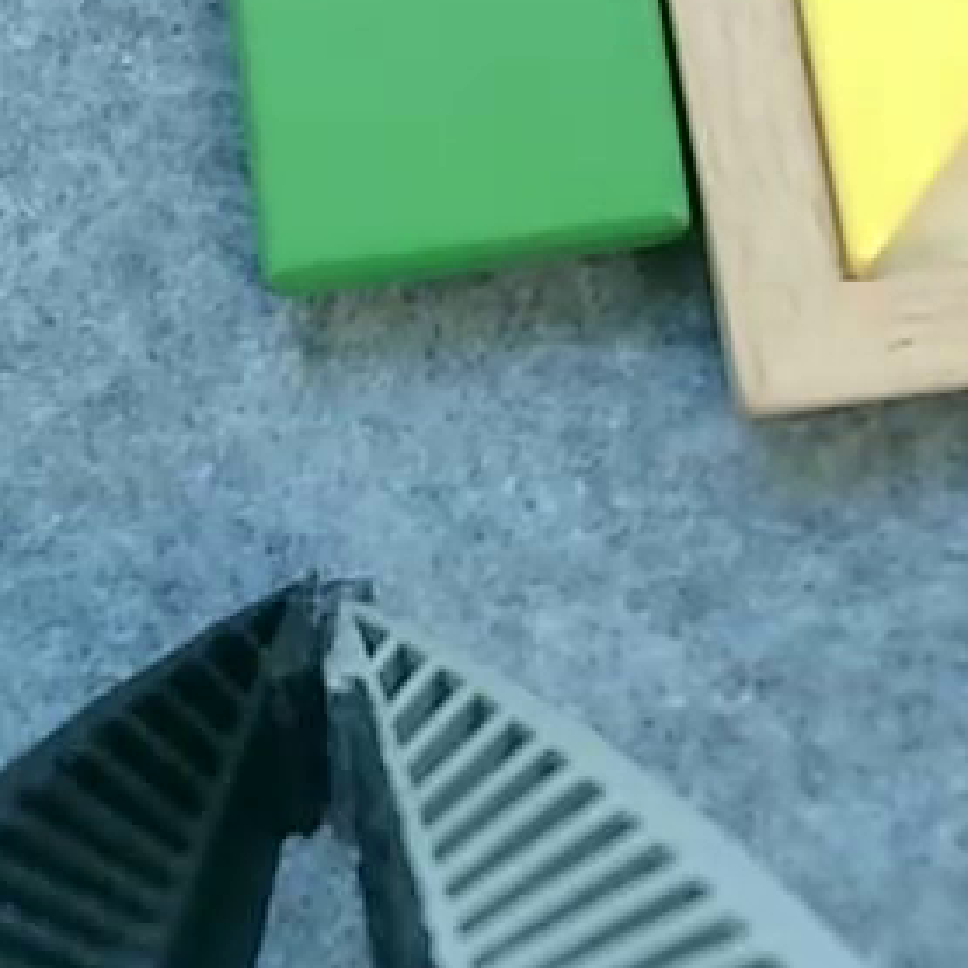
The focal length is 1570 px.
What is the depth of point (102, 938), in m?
0.091
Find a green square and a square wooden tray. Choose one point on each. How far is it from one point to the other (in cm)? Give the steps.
Green square: at (447, 12), depth ≈ 12.4 cm
Square wooden tray: at (813, 332), depth ≈ 11.9 cm
Difference across the image ≈ 3.7 cm
Depth difference = 12.4 - 11.9 = 0.5 cm
Distance = sqrt(difference across the image^2 + depth difference^2) = sqrt(3.7^2 + 0.5^2) = 3.7 cm
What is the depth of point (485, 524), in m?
0.130
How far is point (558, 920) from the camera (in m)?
0.087
